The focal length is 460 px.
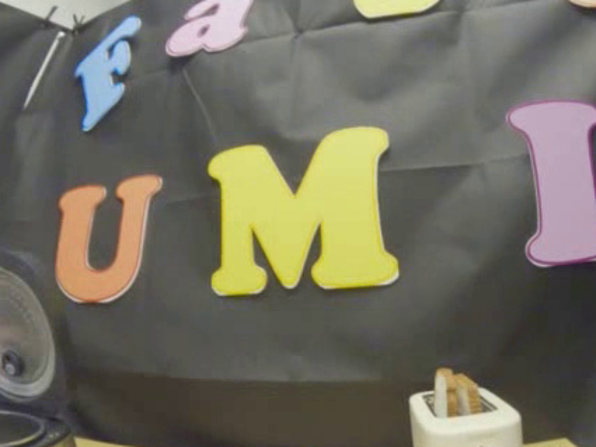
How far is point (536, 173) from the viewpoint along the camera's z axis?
0.675 metres

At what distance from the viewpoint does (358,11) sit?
893 mm

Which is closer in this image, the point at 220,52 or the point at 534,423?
the point at 534,423

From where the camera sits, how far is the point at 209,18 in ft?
3.452

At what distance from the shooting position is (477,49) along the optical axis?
76.9 centimetres

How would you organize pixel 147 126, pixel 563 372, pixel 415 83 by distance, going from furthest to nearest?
pixel 147 126 → pixel 415 83 → pixel 563 372

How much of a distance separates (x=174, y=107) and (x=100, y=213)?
30.9cm

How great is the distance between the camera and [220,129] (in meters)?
0.943

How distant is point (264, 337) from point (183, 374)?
0.649ft

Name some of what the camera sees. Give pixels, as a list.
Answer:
- lid (0,320)

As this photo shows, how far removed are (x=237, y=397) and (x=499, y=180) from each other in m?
0.624

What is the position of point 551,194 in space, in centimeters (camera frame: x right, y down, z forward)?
(39.8, -6.6, 66.0)

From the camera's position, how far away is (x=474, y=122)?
29.19 inches

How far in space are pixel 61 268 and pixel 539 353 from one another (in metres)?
1.039

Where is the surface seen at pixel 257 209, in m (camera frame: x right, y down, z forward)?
(-0.075, -0.032, 0.851)

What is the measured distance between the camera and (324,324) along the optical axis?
29.82 inches

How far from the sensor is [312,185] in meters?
0.818
